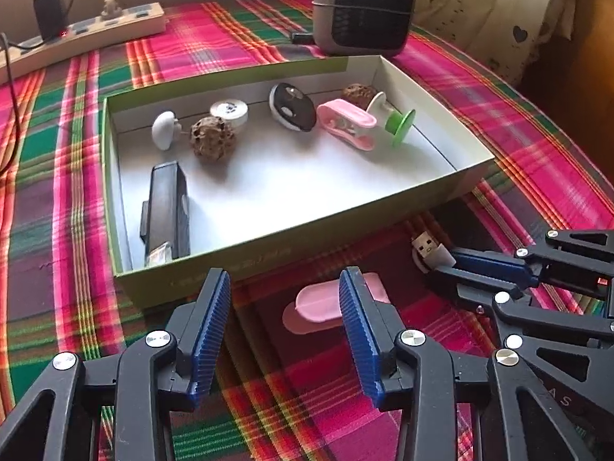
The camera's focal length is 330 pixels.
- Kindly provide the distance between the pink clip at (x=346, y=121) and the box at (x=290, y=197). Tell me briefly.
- 7.5 cm
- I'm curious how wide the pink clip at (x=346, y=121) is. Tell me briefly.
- Close to 2.7 cm.
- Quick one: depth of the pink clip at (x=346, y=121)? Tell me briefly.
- Roughly 23.0 cm.
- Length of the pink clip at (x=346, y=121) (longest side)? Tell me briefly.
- 4.6 cm end to end.
